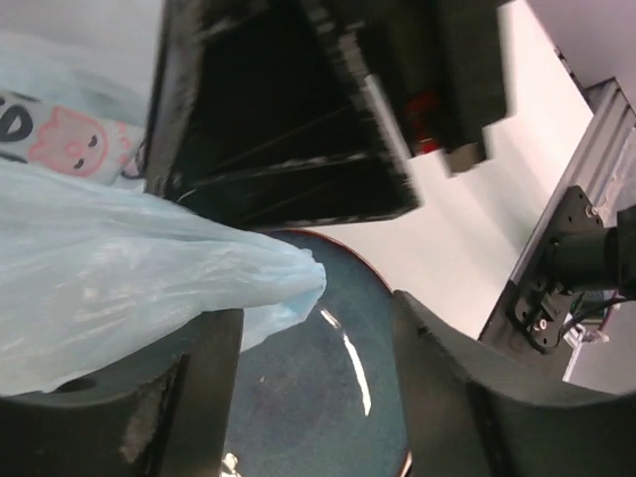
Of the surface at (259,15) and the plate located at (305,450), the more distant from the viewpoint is the plate located at (305,450).
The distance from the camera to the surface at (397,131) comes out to 8.9 cm.
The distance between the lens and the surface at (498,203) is 44.9 cm.
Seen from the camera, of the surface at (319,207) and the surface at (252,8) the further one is the surface at (319,207).
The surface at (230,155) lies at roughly 10.5 cm from the camera.
